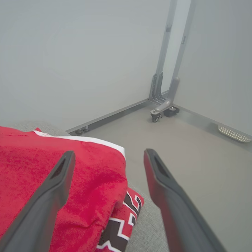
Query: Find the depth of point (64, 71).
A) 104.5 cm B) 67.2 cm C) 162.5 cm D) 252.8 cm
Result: B
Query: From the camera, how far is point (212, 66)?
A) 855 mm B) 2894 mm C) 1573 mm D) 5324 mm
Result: A
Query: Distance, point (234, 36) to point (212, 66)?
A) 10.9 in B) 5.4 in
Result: B
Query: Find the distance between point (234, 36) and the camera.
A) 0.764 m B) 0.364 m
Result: A
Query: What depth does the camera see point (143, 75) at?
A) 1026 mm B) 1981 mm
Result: A
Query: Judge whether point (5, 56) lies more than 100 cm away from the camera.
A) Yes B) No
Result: B
